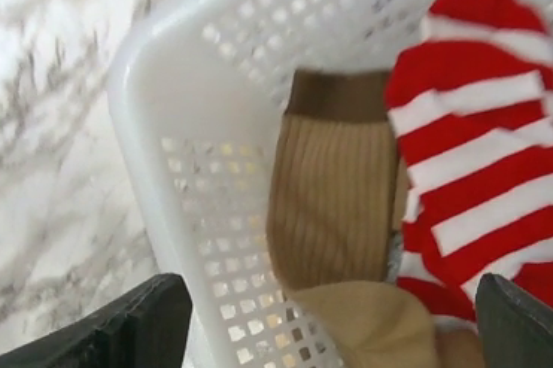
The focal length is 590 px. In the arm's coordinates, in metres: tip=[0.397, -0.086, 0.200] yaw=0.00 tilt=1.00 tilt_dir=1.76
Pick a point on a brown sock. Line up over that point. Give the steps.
Brown sock: pixel (336, 158)
Where the gripper would land: (421, 282)
Gap right in the picture ≈ -0.048 m
Gap up in the picture ≈ 0.066 m
Picture right, in the arm's axes = (cos(yaw), sin(yaw)) = (cos(0.00), sin(0.00)) = (1.000, 0.000)
Picture up, in the arm's axes = (-sin(yaw), cos(yaw)) = (0.000, 1.000)
Move = gap right × picture right + gap up × picture up = -0.048 × (1.000, 0.000) + 0.066 × (0.000, 1.000) = (-0.048, 0.066) m
Goal = tip + move = (0.397, -0.086) + (-0.048, 0.066) = (0.349, -0.020) m
Length of the move = √((-0.048)² + 0.066²) = 0.082 m
Already lined up (within 0.02 m)? 0.082 ≥ 0.02, so no
